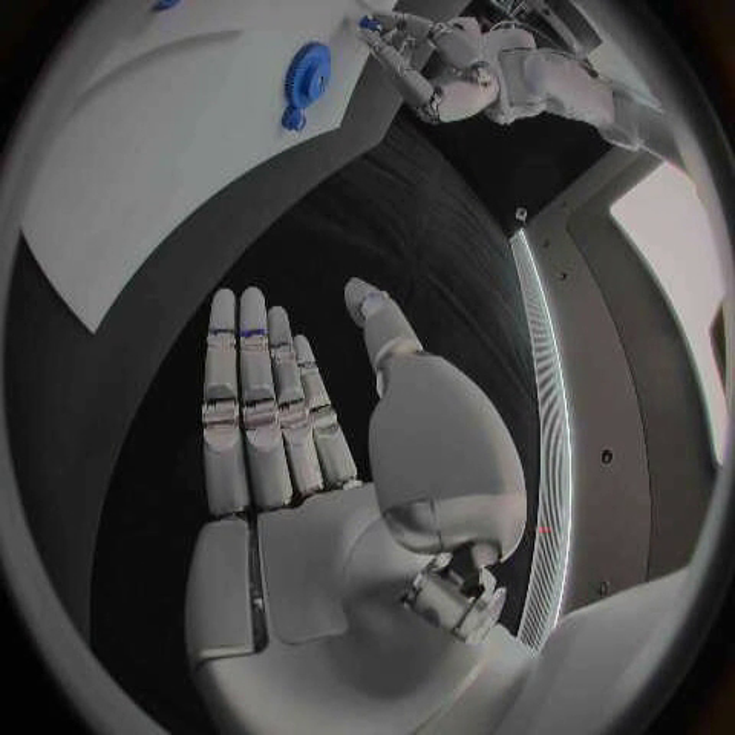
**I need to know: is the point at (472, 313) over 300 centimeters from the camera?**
no

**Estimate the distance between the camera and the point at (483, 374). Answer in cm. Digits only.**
99.1

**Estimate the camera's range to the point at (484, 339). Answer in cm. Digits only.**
109.5

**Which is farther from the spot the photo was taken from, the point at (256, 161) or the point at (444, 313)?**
point at (444, 313)

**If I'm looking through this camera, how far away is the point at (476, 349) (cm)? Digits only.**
101.5

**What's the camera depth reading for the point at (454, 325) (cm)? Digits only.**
95.6

